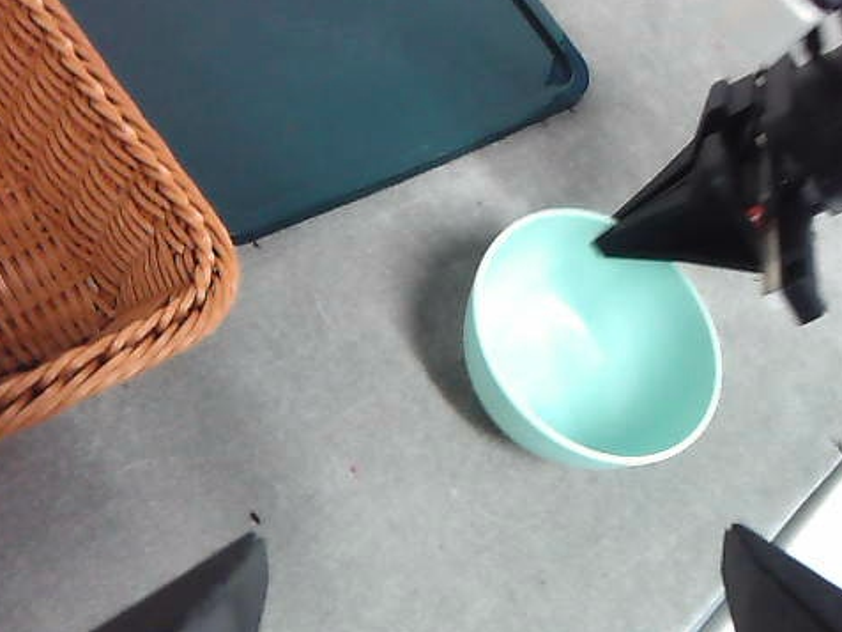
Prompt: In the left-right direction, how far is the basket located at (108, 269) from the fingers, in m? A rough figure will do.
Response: left: 0.15 m

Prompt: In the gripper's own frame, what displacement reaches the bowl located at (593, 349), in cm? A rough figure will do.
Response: right: 5 cm, then down: 7 cm, then forward: 28 cm

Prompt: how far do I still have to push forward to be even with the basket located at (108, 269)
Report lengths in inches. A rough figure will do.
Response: roughly 8 in

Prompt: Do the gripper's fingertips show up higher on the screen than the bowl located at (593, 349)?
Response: no

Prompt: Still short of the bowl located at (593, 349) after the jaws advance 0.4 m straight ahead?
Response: no

